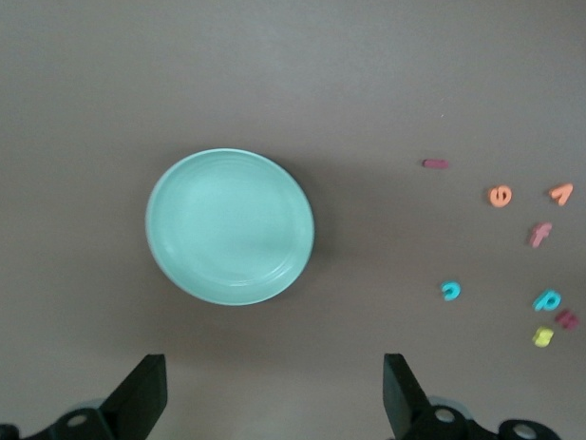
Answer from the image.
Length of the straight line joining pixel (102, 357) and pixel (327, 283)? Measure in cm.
Somewhere around 34.0 centimeters.
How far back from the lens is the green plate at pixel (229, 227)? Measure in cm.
It's about 45.8 centimeters away.
